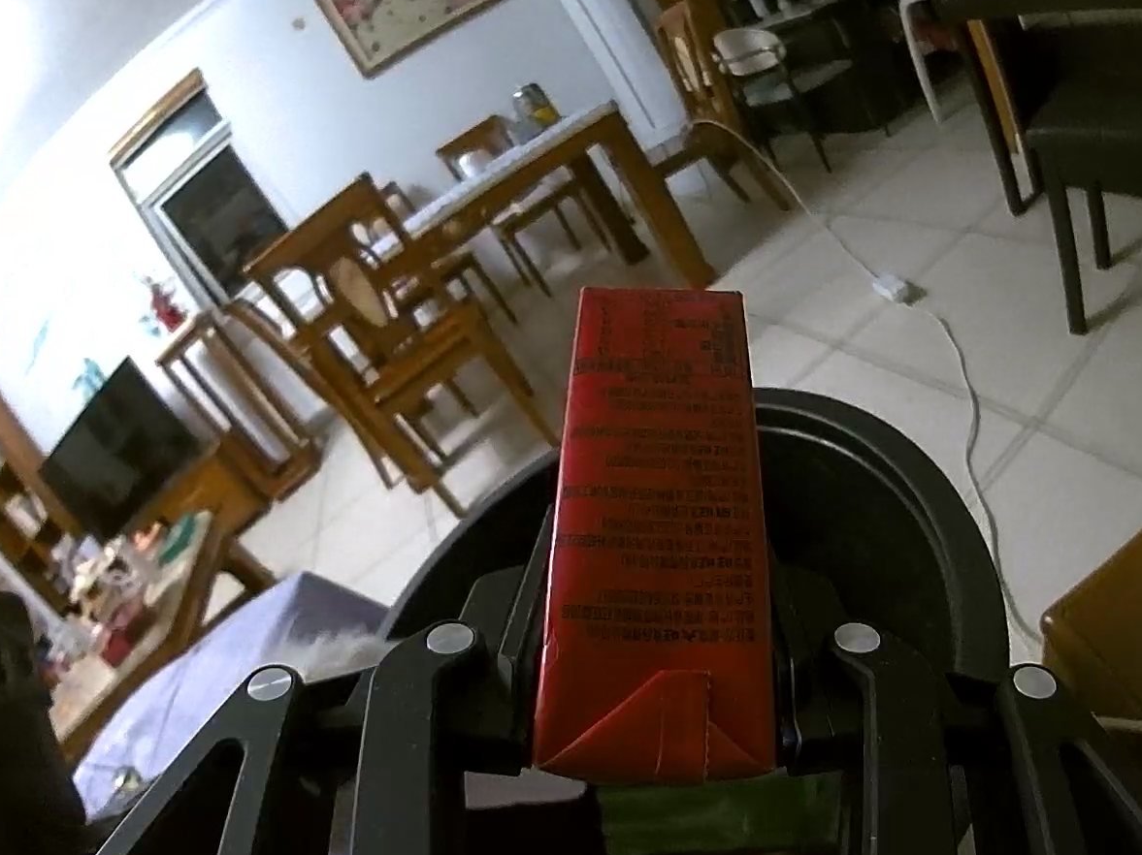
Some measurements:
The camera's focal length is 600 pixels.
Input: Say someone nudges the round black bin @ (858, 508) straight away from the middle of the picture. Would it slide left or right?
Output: Right.
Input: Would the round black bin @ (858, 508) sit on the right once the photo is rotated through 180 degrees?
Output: No.
